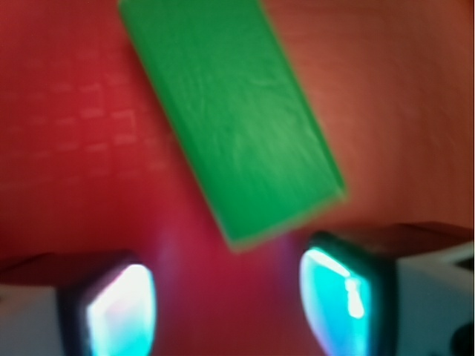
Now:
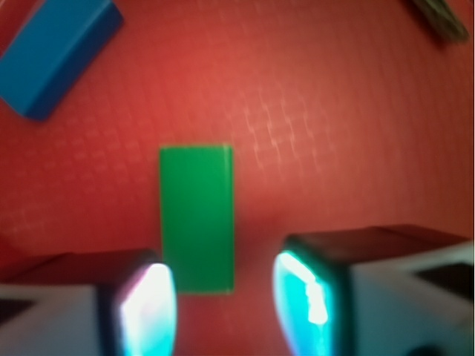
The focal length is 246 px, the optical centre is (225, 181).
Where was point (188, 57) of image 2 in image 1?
out of view
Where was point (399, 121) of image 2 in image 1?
out of view
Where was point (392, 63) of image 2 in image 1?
out of view
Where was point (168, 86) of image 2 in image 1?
out of view
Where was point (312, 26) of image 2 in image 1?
out of view
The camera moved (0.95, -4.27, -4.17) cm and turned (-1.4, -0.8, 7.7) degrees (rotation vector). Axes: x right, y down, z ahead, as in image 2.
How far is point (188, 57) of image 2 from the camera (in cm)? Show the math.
Match in image 1: out of view, so can't triangulate
Depth by eye ≈ 11.0 cm
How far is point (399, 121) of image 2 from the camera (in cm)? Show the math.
Match in image 1: out of view, so can't triangulate
Depth by eye ≈ 11.3 cm
